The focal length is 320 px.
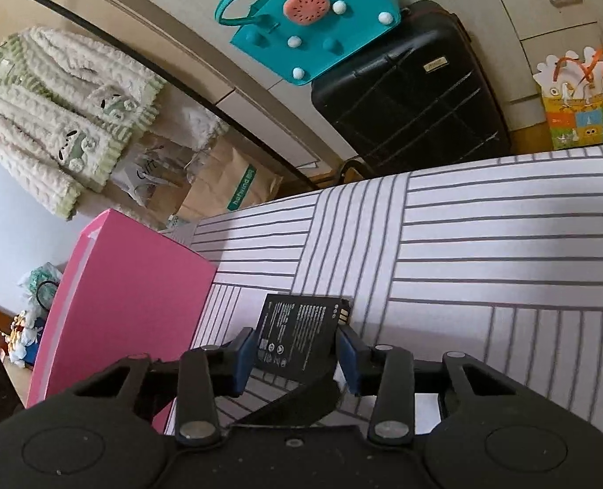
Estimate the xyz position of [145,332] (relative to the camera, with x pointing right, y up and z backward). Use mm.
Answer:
(-124, -69, -233)

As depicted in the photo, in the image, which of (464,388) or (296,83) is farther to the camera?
(296,83)

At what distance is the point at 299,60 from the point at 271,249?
1.751 ft

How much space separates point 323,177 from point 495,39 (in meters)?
0.873

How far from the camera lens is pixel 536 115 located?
2.381 ft

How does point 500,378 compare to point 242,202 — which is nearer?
point 500,378

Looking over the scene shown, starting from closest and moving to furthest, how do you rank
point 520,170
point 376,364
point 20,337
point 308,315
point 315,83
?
point 376,364 → point 520,170 → point 308,315 → point 315,83 → point 20,337

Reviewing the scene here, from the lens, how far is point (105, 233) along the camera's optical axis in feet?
0.708

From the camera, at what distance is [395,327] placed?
147 mm

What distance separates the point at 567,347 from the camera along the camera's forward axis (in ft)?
0.291

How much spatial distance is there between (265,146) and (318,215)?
65.6 centimetres

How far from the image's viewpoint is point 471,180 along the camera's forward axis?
6.00 inches

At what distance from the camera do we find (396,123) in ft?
2.101

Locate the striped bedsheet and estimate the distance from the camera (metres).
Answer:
[495,264], 0.126 metres

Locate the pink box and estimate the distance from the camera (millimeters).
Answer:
[130,290], 228 millimeters

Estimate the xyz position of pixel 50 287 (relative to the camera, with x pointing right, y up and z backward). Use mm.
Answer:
(-1088, -171, -1116)

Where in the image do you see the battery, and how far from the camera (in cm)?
(302,331), 17.7 cm

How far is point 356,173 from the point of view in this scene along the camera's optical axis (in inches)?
44.59

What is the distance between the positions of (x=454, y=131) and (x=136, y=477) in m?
0.738

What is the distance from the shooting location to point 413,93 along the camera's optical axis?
0.569 metres
